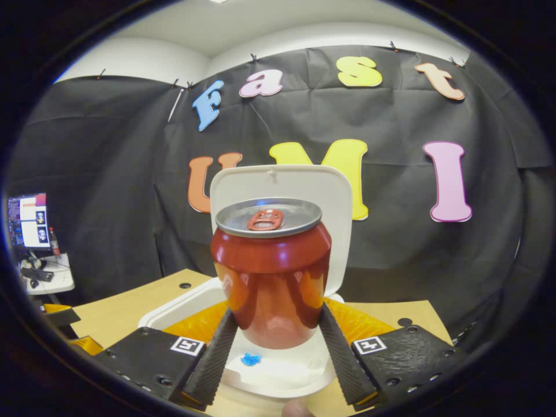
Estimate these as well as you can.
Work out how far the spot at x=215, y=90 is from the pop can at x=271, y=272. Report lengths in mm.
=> about 1183 mm
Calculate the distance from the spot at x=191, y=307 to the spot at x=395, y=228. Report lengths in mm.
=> about 565 mm
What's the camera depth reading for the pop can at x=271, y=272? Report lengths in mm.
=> about 74 mm
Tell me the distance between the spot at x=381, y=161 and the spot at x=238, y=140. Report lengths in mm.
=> about 573 mm
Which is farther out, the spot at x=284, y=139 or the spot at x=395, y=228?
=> the spot at x=284, y=139
